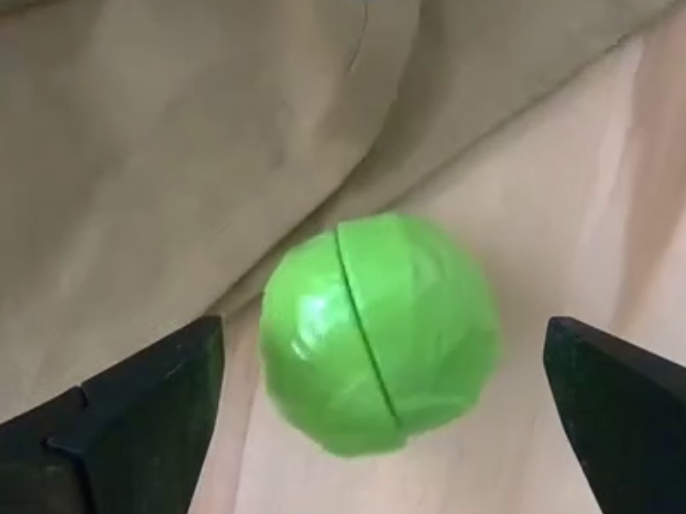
Operator: How far off are the gripper fingertips from the green ball @ <379, 334>?
Robot: 0.007 meters
